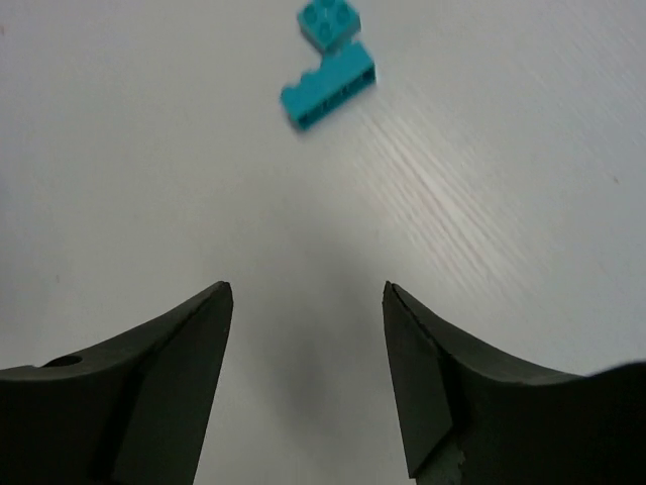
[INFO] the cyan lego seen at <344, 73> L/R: Right
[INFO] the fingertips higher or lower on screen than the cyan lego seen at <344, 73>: Lower
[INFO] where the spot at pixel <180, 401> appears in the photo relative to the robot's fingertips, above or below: Below
